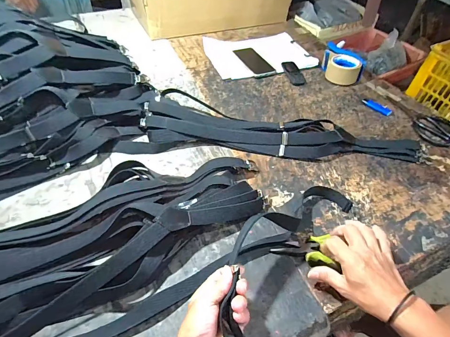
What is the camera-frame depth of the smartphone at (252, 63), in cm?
90.2
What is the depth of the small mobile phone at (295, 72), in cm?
87.1
